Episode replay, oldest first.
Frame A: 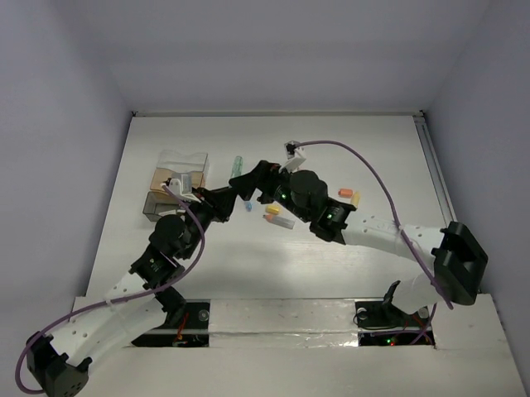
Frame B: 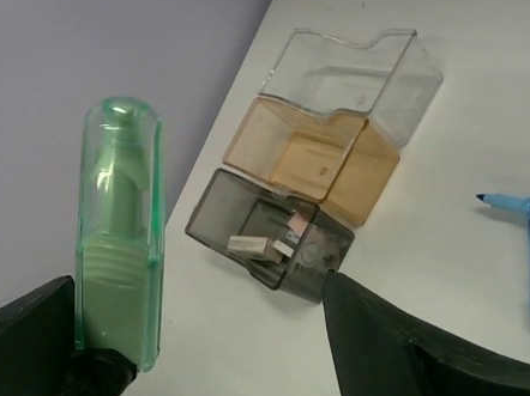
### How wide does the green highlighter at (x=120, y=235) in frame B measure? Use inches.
~0.9 inches.

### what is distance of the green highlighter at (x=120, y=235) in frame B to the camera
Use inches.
~5.1 inches.

